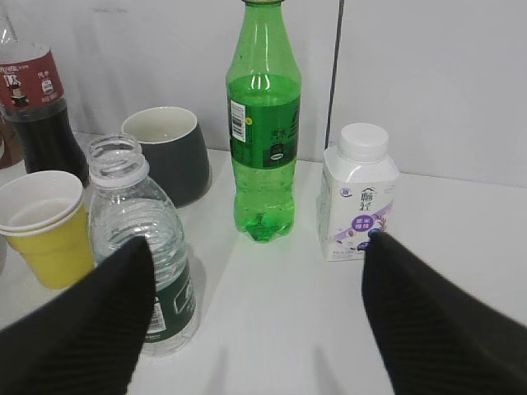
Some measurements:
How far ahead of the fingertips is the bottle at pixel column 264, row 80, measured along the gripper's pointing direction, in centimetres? 20.7 centimetres
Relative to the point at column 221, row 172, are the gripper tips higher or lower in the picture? lower
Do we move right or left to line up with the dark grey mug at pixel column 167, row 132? left
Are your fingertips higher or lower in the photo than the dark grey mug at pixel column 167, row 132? lower
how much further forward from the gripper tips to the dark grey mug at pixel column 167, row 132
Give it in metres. 0.339 metres
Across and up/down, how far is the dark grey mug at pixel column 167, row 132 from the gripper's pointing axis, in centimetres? 9.9 centimetres left, then 6.3 centimetres down
